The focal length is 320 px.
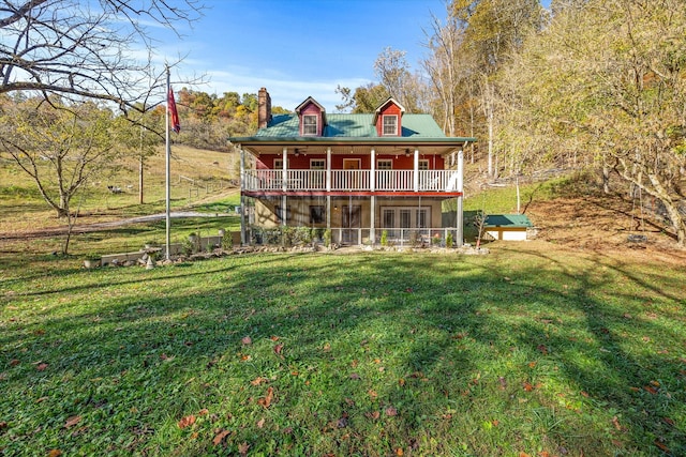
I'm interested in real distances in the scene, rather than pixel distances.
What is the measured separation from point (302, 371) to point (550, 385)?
3004 millimetres

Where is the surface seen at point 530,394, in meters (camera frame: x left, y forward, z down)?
(-2.16, 3.69, 1.92)

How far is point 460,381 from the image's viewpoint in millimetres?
3893

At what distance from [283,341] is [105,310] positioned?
4023mm

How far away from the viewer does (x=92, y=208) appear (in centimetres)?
2566

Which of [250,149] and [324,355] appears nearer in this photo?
[324,355]

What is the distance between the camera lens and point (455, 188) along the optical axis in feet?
50.0

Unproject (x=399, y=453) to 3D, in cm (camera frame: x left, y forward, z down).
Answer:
(-50, 286, 201)

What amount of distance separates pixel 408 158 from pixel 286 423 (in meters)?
16.7

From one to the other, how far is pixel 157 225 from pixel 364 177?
45.7 ft

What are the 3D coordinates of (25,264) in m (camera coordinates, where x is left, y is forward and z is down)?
(10.36, 10.43, 1.19)

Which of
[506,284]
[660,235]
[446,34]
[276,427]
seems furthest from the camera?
[446,34]

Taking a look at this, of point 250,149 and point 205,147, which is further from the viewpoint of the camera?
point 205,147

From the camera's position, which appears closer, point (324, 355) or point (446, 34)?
point (324, 355)

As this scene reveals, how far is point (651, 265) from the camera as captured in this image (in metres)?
11.1

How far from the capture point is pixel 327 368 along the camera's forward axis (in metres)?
4.14

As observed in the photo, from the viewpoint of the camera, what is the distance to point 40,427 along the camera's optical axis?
3.09 meters

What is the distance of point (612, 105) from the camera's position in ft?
39.1

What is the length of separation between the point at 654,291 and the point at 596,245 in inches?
283

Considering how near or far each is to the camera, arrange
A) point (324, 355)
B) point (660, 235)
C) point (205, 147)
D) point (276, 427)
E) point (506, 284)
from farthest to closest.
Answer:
point (205, 147) > point (660, 235) > point (506, 284) > point (324, 355) > point (276, 427)

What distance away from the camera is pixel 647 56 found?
11.1 meters

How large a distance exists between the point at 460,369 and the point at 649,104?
13.5 m

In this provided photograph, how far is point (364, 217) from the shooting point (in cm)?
1803
